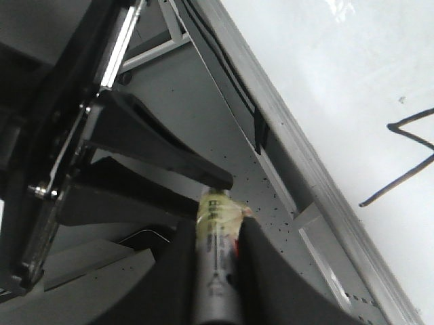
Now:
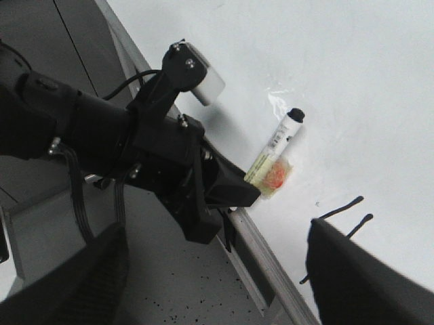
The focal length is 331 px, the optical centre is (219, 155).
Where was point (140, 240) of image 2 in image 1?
hidden
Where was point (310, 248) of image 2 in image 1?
on the gripper
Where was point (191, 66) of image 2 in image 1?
moved
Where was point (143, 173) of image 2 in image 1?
moved
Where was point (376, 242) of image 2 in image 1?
out of view
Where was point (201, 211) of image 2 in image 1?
moved
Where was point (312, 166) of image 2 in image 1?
[401, 43]
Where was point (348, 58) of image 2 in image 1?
out of view
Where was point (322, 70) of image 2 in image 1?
out of view
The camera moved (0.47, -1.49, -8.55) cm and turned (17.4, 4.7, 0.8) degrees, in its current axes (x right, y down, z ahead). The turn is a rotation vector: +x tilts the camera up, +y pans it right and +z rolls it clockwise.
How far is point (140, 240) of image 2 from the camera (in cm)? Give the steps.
Match in image 1: hidden, so can't triangulate
Depth: about 124.2 cm
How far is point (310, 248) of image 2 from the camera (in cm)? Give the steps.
Match in image 1: it moves with the camera, so can't triangulate
Depth: about 11.1 cm
